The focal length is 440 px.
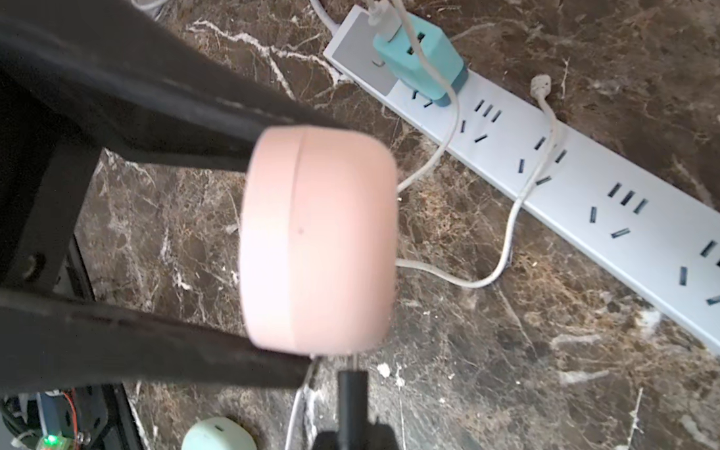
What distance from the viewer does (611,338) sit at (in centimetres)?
22.6

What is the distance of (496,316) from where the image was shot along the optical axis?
257 millimetres

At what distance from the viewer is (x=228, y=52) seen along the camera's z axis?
44.8 cm

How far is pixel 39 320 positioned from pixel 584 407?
0.774 ft

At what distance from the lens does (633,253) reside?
201 millimetres

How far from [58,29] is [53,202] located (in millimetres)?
56

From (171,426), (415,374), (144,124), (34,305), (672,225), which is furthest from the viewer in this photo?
(171,426)

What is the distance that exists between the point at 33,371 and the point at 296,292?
0.138 feet

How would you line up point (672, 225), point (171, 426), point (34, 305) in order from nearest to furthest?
point (34, 305) → point (672, 225) → point (171, 426)

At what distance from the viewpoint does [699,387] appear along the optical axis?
0.205 m

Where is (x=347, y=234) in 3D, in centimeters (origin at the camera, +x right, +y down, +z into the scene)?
(-0.2, 0.1, 7.0)

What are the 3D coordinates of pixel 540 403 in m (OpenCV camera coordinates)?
(0.094, 0.086, 0.236)

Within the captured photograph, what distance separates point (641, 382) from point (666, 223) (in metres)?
0.073

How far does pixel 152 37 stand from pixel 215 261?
328 mm

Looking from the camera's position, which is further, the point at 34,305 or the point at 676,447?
the point at 676,447

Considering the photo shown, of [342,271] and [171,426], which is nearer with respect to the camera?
[342,271]

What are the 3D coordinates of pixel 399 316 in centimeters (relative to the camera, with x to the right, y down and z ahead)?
(2.5, 5.5, 28.9)

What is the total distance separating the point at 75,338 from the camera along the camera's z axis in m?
0.071

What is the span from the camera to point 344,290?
71 mm

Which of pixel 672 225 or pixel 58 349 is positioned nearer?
pixel 58 349

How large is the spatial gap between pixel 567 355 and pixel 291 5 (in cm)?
35.8

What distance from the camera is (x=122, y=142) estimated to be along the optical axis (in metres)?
0.119

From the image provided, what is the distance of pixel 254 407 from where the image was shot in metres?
0.335
